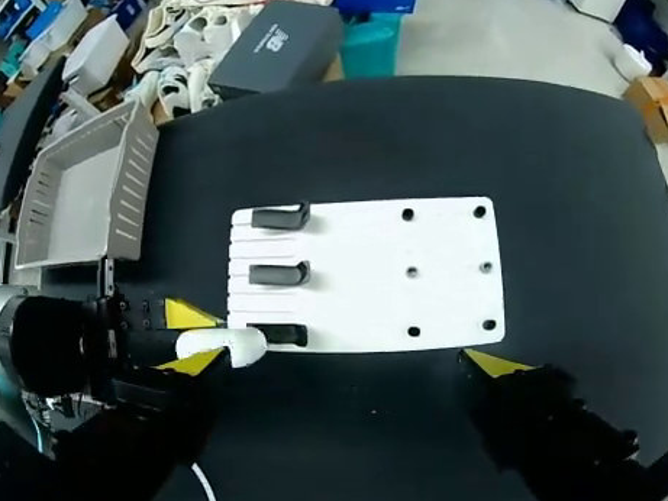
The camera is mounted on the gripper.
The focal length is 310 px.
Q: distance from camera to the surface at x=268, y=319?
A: 316 mm.
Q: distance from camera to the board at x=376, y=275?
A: 308 mm.
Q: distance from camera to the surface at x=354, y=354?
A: 303 mm.
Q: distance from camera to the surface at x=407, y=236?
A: 311 mm.
